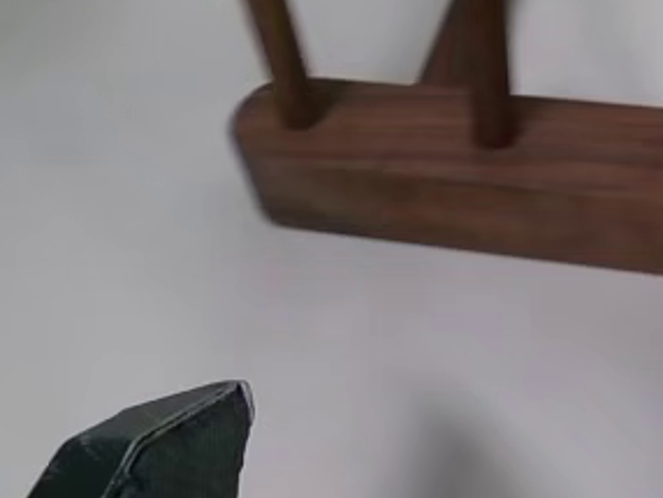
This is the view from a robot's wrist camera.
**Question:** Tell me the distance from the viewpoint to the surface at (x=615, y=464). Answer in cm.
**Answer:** 13.9 centimetres

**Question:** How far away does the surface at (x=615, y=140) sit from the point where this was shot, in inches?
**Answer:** 6.5 inches

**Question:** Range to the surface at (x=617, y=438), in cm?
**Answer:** 14.2 centimetres

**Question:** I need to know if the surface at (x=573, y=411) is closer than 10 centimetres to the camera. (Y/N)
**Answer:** N

